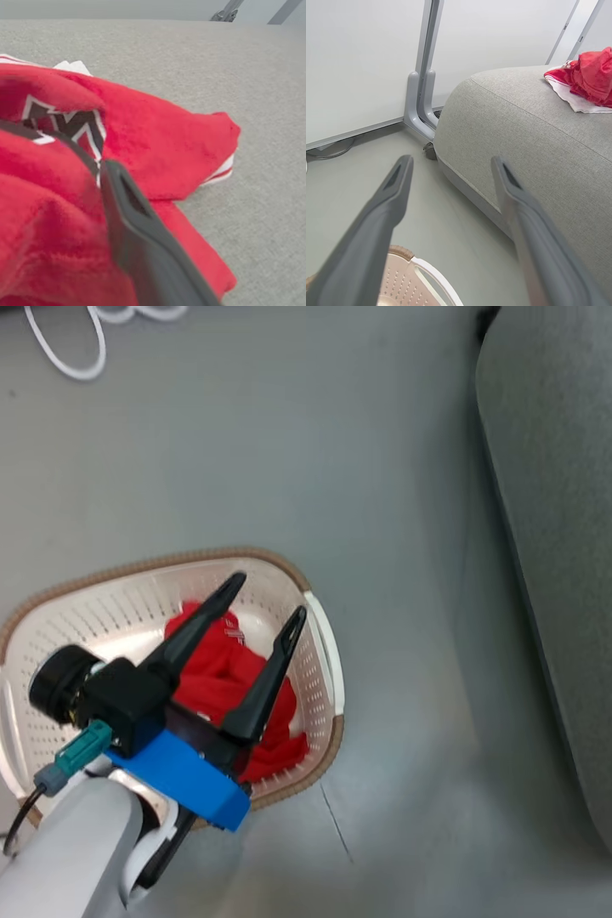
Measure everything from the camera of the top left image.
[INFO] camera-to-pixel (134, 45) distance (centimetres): 36.5
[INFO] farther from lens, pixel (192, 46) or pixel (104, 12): pixel (104, 12)
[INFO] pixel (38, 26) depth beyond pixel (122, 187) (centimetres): 22.7
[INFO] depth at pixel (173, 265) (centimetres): 7.4
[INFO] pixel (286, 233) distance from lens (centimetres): 26.7
